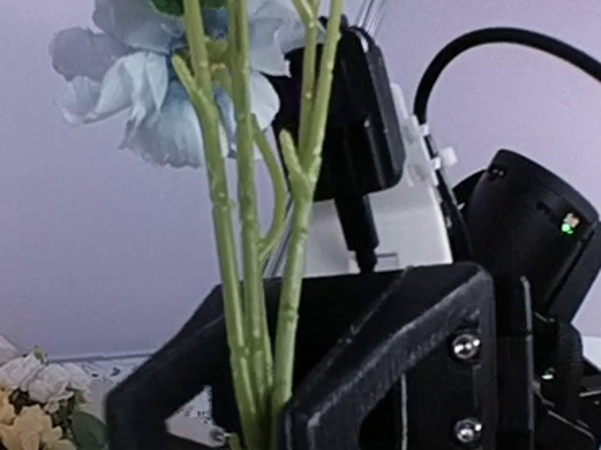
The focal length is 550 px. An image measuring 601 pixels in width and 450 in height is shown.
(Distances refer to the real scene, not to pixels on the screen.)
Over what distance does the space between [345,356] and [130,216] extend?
2.260ft

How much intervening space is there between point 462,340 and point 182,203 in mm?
715

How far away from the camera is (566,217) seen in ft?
0.69

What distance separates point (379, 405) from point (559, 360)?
0.14 meters

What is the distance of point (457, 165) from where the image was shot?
2.715ft

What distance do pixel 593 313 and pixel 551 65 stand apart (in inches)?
14.26

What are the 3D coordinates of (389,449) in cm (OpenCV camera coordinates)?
(2.3, 5.7, 13.1)

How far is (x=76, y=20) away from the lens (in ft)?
1.89

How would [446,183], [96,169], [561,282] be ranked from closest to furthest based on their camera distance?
[446,183]
[561,282]
[96,169]

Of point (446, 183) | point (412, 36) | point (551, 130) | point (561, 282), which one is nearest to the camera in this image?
point (446, 183)

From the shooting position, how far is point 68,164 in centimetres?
64.4

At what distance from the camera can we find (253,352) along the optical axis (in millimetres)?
93

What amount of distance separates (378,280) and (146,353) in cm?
78.8

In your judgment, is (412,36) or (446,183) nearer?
(446,183)

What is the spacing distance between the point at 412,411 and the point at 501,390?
3.8 cm

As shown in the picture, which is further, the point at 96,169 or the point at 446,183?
the point at 96,169

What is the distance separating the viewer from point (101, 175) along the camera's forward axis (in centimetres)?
68.7

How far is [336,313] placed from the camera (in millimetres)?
142

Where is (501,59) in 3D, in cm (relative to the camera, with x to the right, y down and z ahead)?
(31.1, -25.7, 79.3)

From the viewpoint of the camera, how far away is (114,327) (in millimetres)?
800

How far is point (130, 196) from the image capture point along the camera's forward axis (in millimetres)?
735

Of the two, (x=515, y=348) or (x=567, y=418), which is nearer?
(x=515, y=348)

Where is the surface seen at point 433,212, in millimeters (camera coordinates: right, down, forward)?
(42, -4, 173)
